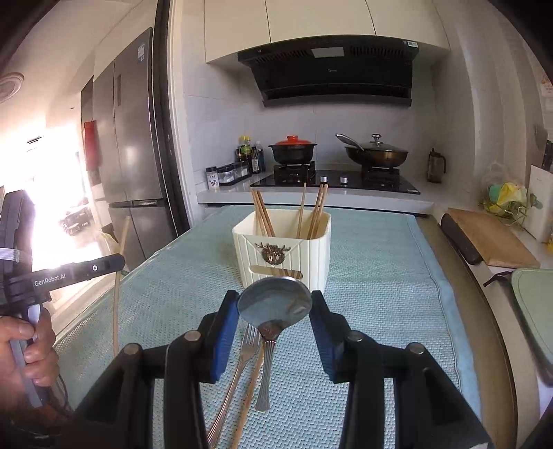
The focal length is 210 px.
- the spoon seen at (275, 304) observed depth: 0.111 m
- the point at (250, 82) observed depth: 1.144 m
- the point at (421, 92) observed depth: 0.795 m
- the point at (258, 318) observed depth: 0.110 m
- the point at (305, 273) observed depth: 0.338 m
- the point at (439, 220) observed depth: 0.547 m
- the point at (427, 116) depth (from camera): 0.854 m
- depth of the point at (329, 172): 1.116 m
